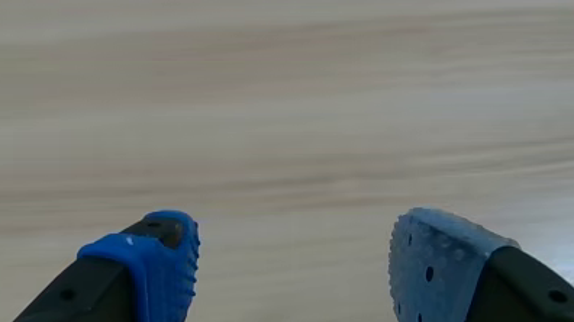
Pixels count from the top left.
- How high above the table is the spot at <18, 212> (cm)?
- 0.0 centimeters
